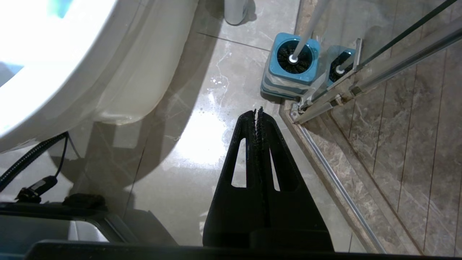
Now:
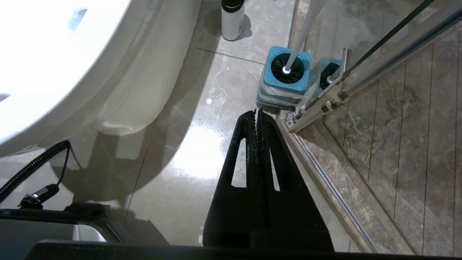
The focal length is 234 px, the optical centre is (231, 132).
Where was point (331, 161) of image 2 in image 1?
[336, 153]
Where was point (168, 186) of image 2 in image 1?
[169, 177]
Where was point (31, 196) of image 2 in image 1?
[28, 190]
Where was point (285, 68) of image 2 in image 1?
[292, 57]
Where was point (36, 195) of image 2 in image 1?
[33, 188]
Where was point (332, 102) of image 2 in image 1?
[343, 96]
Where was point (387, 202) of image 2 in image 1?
[392, 195]
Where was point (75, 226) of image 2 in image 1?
[73, 223]
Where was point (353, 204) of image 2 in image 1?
[356, 198]
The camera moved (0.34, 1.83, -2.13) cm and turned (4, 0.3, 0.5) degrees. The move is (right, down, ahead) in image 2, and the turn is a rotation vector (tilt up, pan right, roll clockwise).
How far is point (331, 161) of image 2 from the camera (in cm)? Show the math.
Match in image 1: (336, 153)
Lens distortion: small
Without the rotation = (336, 153) rotated by (-4, -0.3, -0.5) degrees = (336, 169)
Disparity in y = 169 - 161 = 8 px, too small to triangulate
Estimated depth ≈ 61.2 cm
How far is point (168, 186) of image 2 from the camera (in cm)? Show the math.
Match in image 1: (169, 177)
Lens distortion: small
Without the rotation = (169, 177) rotated by (-4, -0.3, -0.5) degrees = (167, 195)
Disparity in y = 195 - 186 = 9 px, too small to triangulate
Estimated depth ≈ 63.5 cm
